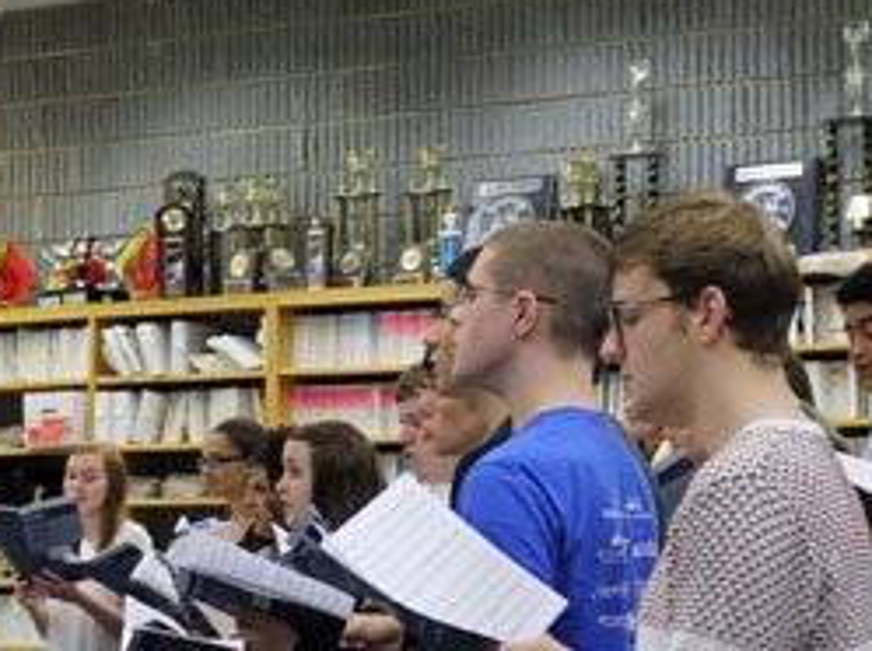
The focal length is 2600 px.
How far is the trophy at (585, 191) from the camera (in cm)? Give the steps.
Opposite edges: (585, 156), (585, 227)
True size ≈ 27.0 cm
Size in pixels = 227 − 156 = 71 px
Depth = focal length × true size ÷ size in pixels = 2600 × 27.0 ÷ 71 = 988.7 cm
